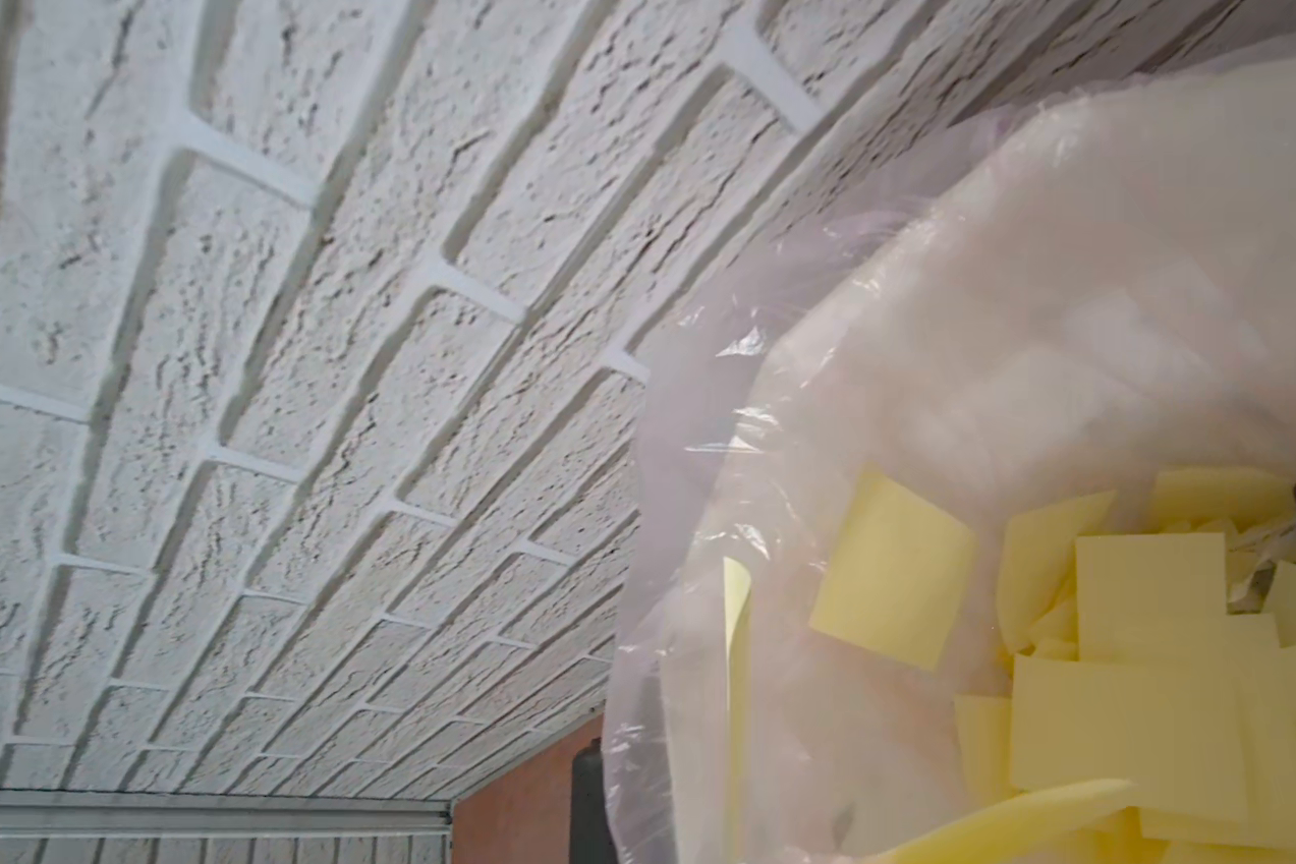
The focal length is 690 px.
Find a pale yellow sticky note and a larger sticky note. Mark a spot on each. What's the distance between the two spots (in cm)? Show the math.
Pale yellow sticky note: at (900, 562), depth ≈ 23.0 cm
Larger sticky note: at (1043, 532), depth ≈ 27.0 cm
Difference in the image plane ≈ 6.6 cm
Depth difference = 27.0 - 23.0 = 4.0 cm
Total distance = sqrt(difference in the image plane^2 + depth difference^2) = sqrt(6.6^2 + 4.0^2) = 7.7 cm
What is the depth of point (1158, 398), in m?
0.219
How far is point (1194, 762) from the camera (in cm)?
23.8
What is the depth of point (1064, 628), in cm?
28.0
